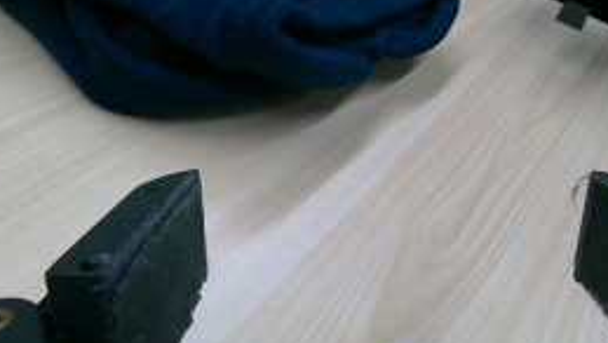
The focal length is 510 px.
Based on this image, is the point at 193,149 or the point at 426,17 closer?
the point at 193,149

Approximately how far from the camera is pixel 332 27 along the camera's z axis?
219mm

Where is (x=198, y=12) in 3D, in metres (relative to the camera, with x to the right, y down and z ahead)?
(-0.037, -0.056, 0.184)

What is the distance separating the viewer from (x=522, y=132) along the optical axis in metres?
0.255

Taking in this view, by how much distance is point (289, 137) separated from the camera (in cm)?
22.2

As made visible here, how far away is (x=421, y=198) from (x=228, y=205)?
0.078 meters

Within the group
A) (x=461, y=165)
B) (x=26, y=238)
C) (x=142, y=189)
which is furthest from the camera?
(x=461, y=165)

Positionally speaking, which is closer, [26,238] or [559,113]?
[26,238]

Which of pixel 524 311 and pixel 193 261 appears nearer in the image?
pixel 193 261

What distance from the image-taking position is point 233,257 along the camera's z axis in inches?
6.80

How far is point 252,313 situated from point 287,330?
12 mm

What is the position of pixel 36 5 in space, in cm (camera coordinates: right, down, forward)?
(-11.4, -7.1, 22.5)

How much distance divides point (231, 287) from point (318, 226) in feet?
0.133

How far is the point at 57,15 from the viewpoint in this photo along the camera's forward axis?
22.0cm

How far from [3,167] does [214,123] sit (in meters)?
0.077

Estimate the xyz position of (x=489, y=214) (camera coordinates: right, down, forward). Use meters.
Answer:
(0.078, 0.018, 0.207)

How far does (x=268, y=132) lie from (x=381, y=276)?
0.266ft

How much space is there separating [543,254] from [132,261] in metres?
0.173

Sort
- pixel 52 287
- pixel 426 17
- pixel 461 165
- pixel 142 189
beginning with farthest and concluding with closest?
pixel 426 17, pixel 461 165, pixel 142 189, pixel 52 287

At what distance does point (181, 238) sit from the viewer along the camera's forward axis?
0.288 ft

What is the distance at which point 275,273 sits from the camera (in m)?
0.171

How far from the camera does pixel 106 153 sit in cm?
19.6

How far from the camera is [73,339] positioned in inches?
2.66
